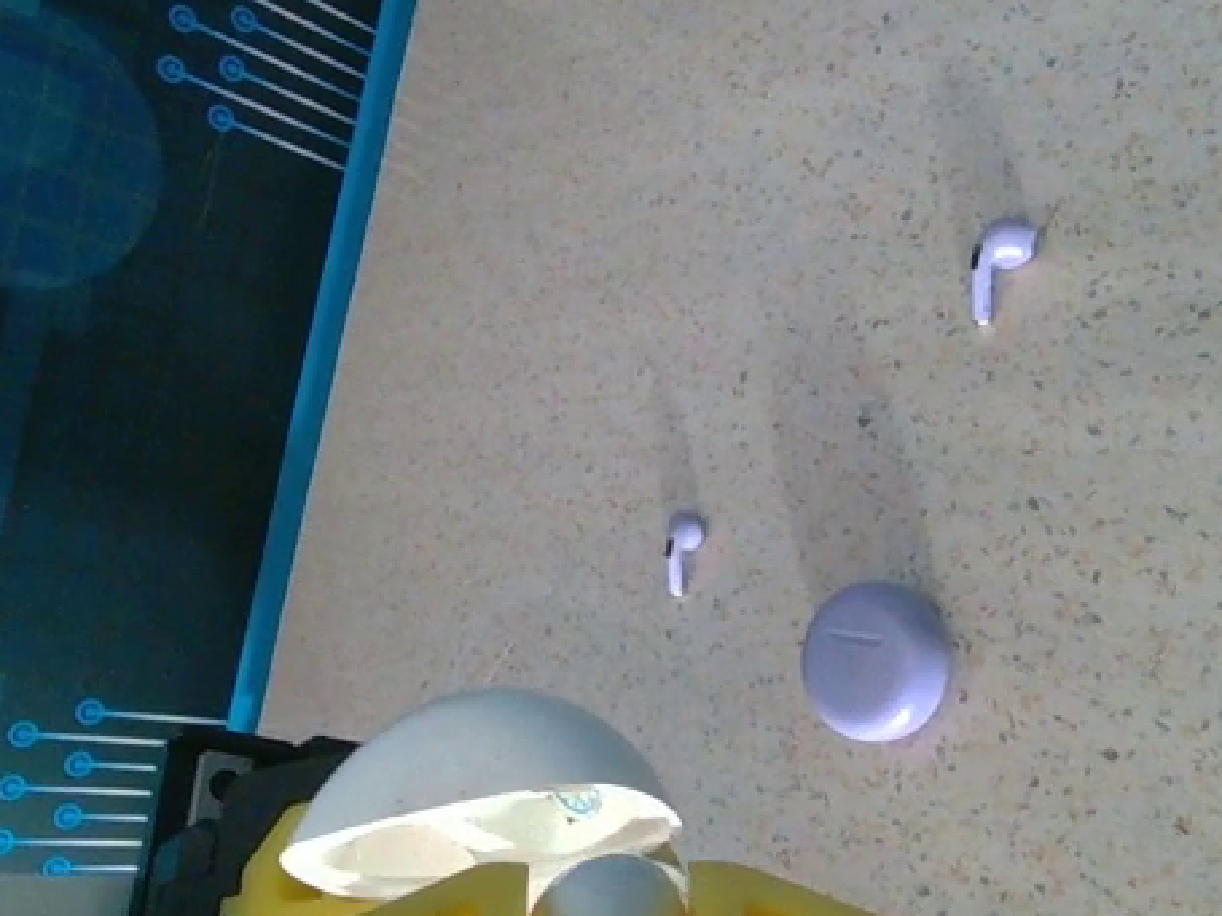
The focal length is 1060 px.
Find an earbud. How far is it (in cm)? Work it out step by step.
Location: (1011, 240)
Opposite edges: (972, 302), (1023, 220)
Apparent size = sqrt((1023 - 972)**2 + (302 - 220)**2) = 97 px
Real size ~ 2.8 cm
Distance = focal length * real size / apparent size = 1060 * 2.8 / 97 = 30.6 cm
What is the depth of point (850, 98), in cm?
39.6
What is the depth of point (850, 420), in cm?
36.8
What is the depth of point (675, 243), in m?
0.46
